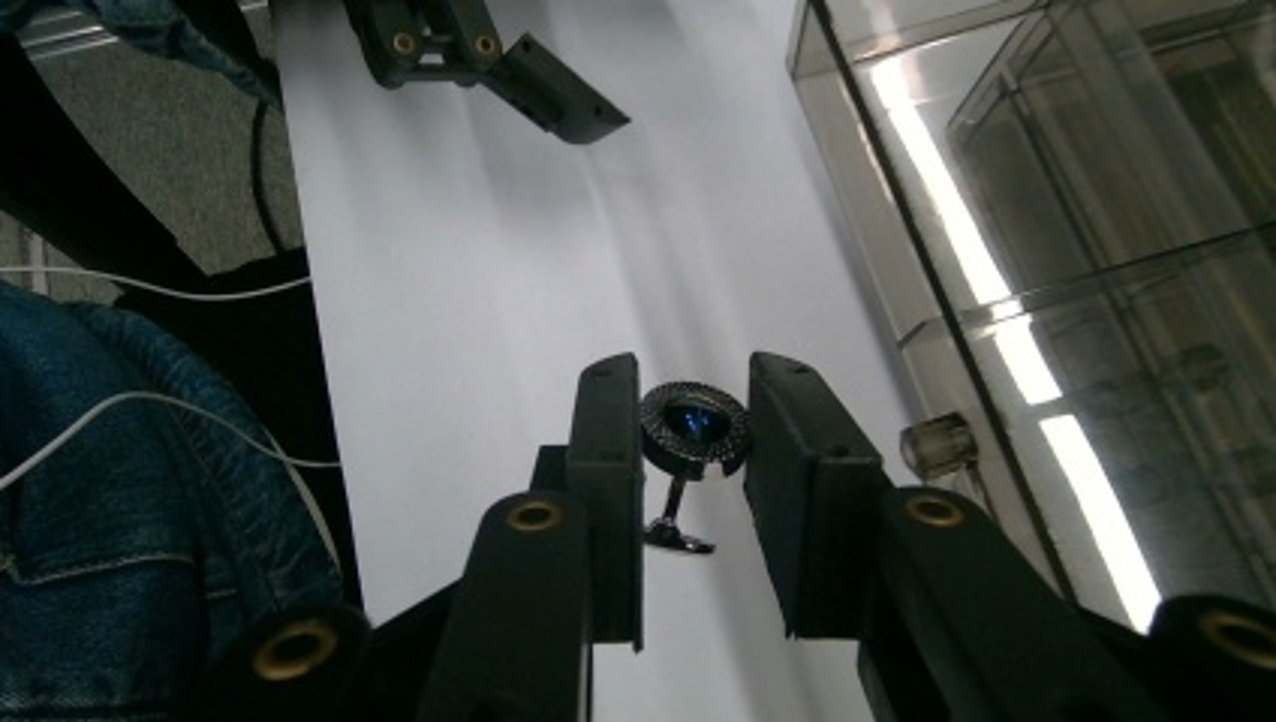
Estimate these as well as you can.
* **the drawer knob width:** 13 mm.
